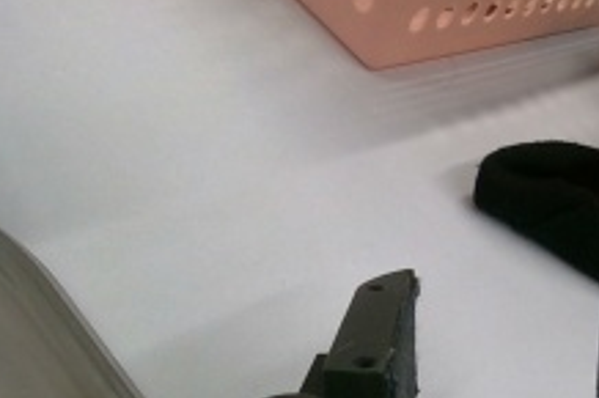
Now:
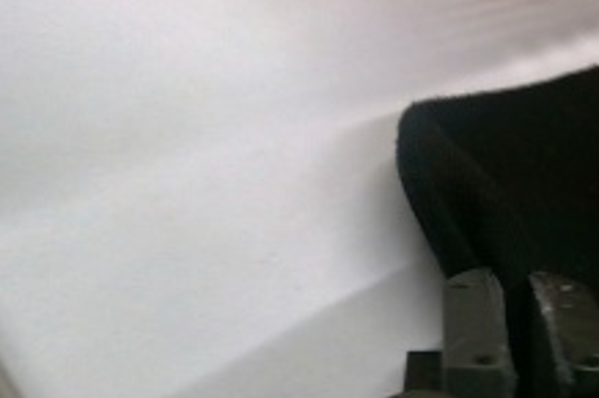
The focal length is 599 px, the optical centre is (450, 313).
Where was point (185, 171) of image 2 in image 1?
[197, 202]
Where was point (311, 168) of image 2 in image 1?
[288, 202]
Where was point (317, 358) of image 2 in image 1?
[300, 329]
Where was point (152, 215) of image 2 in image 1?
[176, 230]
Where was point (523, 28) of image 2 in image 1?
[440, 107]
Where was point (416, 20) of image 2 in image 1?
[359, 101]
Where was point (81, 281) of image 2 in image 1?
[129, 273]
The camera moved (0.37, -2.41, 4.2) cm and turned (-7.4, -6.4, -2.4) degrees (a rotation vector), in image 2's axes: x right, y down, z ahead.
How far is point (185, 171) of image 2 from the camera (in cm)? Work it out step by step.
Same point in image 1: (197, 202)
Lens distortion: small
Without the rotation = (197, 202) rotated by (7.4, 6.4, 2.4) degrees = (272, 116)
Disparity in x = 272 - 185 = 87 px
Pixels from centre = 272 - 450 = -178 px
Depth = (focal length * move right - pixels from centre * move ahead) / disparity = (599 * 0.37 - (-178) * 4.2) / 87 = (221.63 - (-747.6)) / 87 = 969.23 / 87 = 11.1 cm
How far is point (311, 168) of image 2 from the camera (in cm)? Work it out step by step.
Same point in image 1: (288, 202)
Lens distortion: small
Without the rotation = (288, 202) rotated by (7.4, 6.4, 2.4) degrees = (360, 118)
Disparity in y = 118 - 168 = -50 px
Pixels from centre = 118 - 313 = -195 px
Depth = (focal length * move down - pixels from centre * move ahead) / disparity = (599 * (-2.41) - (-195) * 4.2) / (-50) = (-1443.59 - (-819)) / (-50) = -624.59 / (-50) = 12.5 cm
